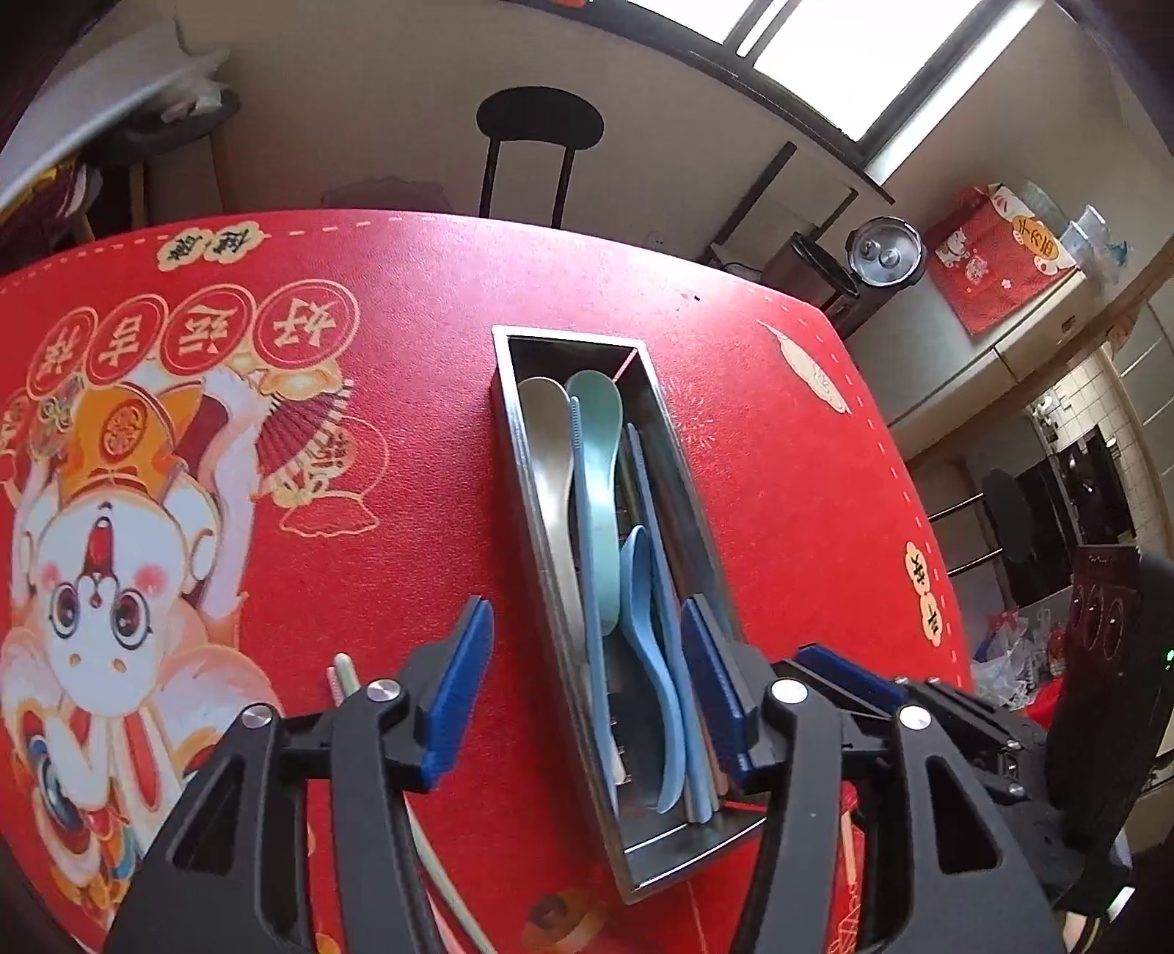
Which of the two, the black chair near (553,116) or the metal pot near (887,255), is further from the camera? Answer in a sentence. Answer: Measured from the camera, the farther of the black chair near (553,116) and the metal pot near (887,255) is the metal pot.
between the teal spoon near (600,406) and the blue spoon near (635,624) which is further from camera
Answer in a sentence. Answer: Checking the teal spoon near (600,406) against the blue spoon near (635,624), the farther from the camera turns out to be the teal spoon.
